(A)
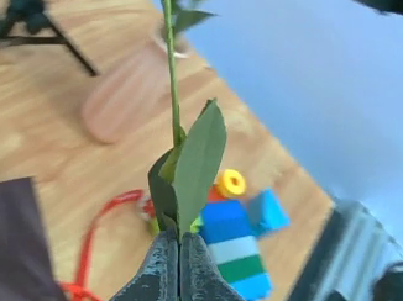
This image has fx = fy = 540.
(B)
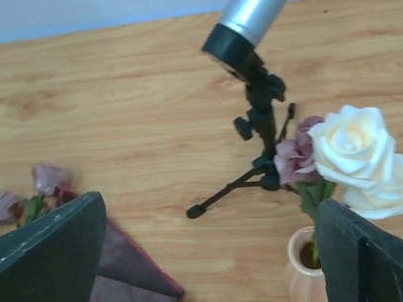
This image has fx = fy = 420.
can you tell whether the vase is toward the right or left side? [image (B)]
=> right
